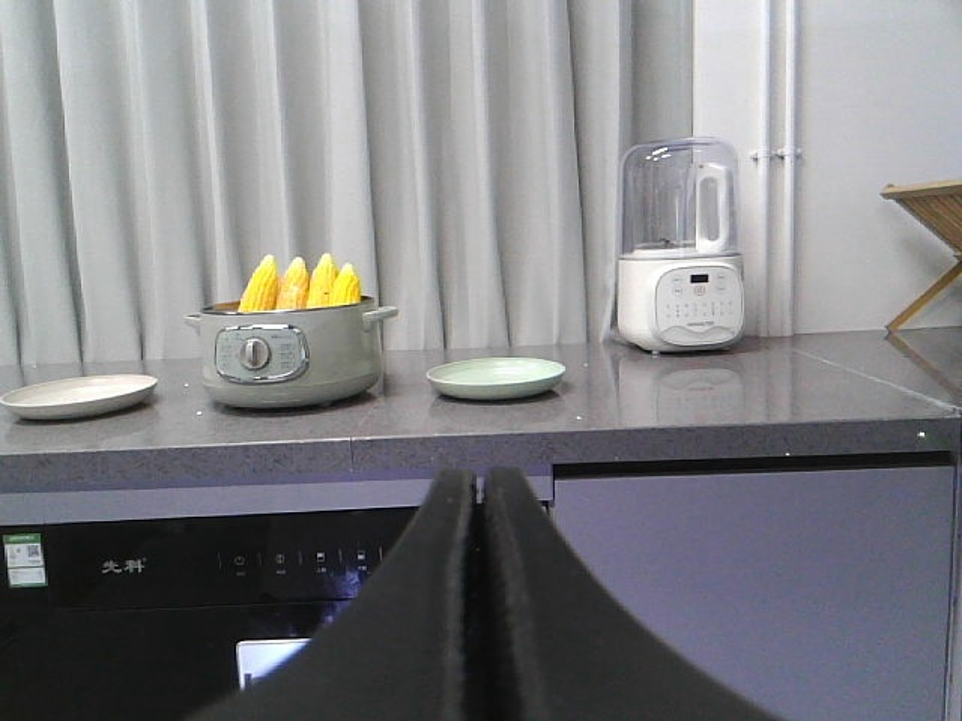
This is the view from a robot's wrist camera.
Q1. What distance separates the white blender from the camera?
A1. 1247 millimeters

Q2. Which is at less depth: the wooden rack or the green plate near (526, 383)?
A2. the green plate

Q3. For the log: distance between the corn near (259, 296) and the green plate near (526, 383)?
A3. 414 millimeters

Q4. Is the corn near (259, 296) nearer the camera than the pot, or is it the reverse?
A4. the pot

Q5. check: width of the white blender < 340 millimeters? Write 1 for yes and 0 for no.
A5. 1

Q6. The white blender — real length?
A6. 354 millimeters

